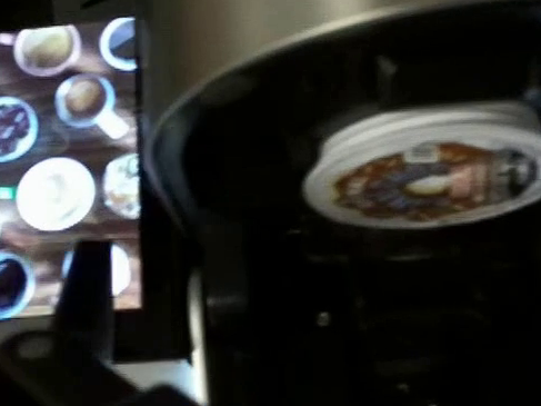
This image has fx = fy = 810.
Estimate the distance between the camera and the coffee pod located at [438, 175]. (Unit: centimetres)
16.8

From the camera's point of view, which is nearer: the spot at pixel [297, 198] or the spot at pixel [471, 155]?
spot at pixel [471, 155]

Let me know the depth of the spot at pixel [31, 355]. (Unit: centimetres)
11.0

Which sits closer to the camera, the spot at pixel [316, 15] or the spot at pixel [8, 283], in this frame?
spot at pixel [316, 15]

